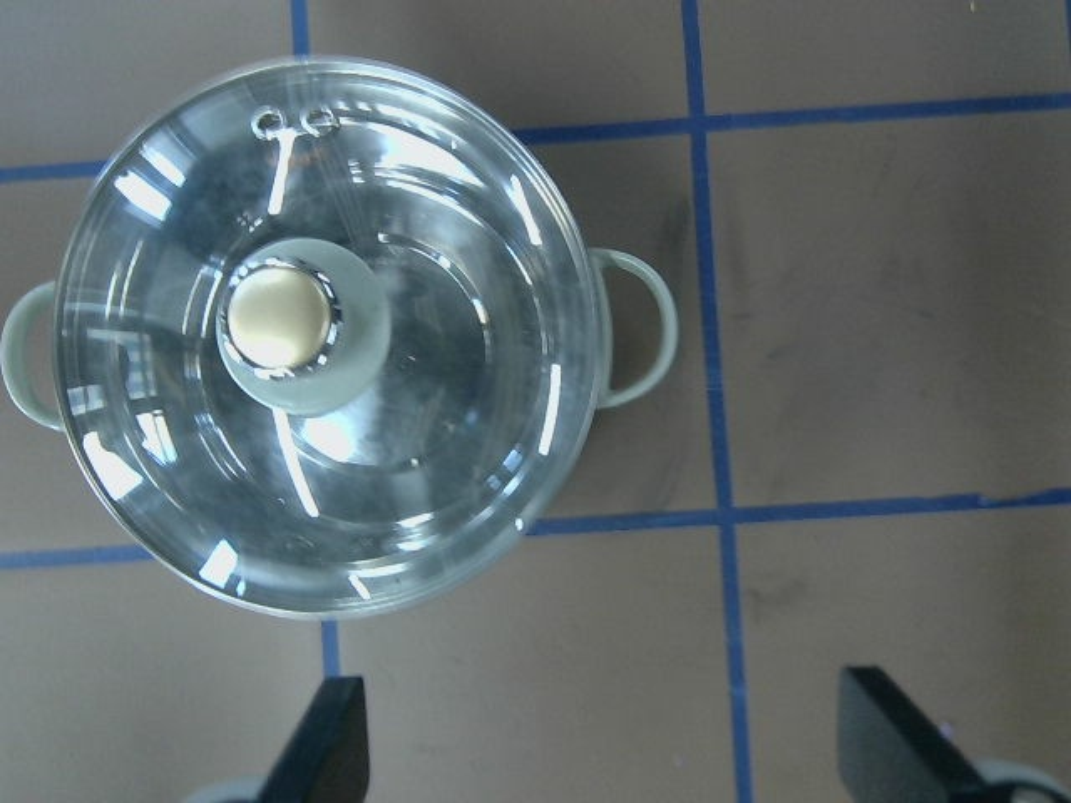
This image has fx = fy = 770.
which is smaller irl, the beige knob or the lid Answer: the beige knob
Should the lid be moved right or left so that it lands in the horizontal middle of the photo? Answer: right
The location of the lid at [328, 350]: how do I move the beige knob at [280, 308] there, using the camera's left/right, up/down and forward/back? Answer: right: 0.015 m, then down: 0.014 m, then forward: 0.006 m
